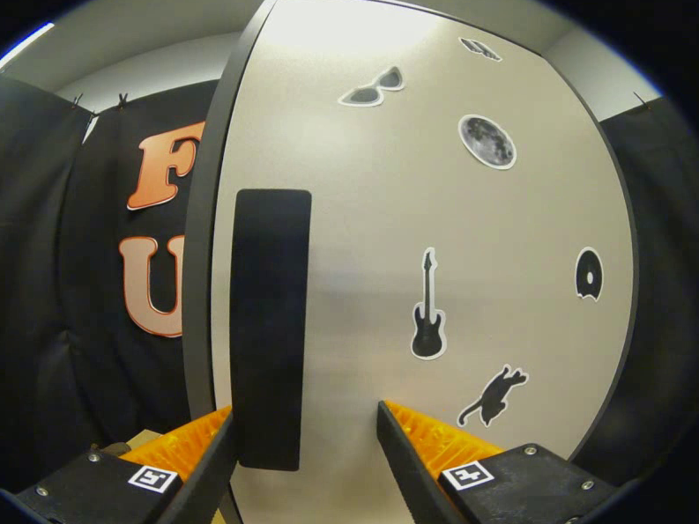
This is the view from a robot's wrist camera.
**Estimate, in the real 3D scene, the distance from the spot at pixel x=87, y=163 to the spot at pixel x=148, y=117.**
27.9 cm.

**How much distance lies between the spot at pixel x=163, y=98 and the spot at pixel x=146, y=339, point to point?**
92.0 cm.

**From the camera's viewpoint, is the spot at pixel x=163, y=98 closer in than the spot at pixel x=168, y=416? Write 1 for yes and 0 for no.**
0

